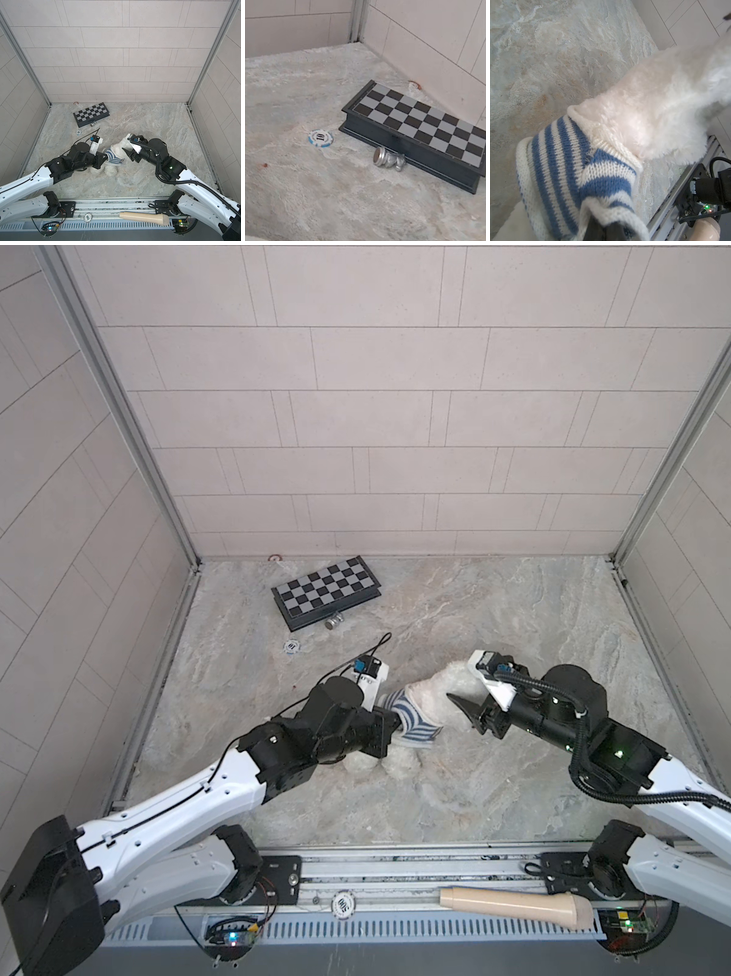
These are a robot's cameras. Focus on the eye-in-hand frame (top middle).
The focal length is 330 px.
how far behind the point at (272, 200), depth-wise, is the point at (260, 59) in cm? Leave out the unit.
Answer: 28.3
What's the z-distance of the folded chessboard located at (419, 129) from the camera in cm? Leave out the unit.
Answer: 55.4
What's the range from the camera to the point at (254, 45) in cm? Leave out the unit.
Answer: 77.4
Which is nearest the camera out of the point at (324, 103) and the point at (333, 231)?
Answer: point at (333, 231)
